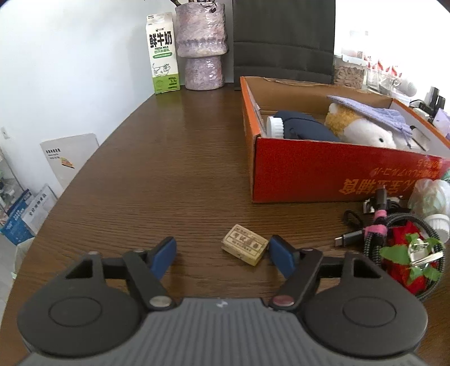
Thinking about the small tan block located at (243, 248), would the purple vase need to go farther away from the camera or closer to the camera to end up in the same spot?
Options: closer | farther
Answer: closer
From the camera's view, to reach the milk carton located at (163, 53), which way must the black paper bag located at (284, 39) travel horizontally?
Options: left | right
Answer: left
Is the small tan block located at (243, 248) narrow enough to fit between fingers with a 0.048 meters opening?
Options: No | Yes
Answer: Yes
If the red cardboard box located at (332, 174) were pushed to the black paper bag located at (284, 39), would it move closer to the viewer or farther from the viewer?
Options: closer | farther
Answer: farther
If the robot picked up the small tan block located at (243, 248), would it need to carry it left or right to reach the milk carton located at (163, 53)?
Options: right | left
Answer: left
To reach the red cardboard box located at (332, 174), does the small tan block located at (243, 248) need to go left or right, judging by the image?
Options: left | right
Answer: right
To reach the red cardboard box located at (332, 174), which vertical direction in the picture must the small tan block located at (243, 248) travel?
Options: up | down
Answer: up
